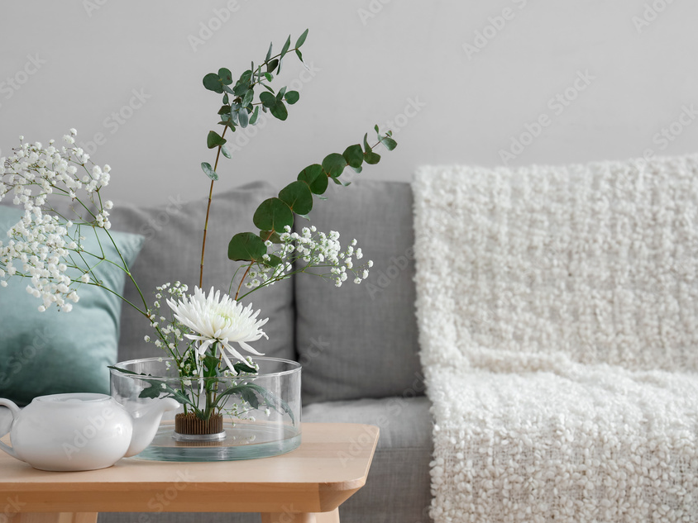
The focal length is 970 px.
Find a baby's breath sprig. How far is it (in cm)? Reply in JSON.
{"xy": [308, 259], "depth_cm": 117.8}
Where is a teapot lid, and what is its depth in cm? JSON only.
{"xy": [74, 398], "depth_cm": 110.0}
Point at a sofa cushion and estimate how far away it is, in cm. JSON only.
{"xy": [364, 311], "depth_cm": 193.4}
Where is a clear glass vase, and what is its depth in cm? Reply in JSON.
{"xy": [216, 410], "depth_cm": 114.7}
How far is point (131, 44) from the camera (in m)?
2.281
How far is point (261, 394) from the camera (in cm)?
112.8
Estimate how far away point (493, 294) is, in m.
1.921
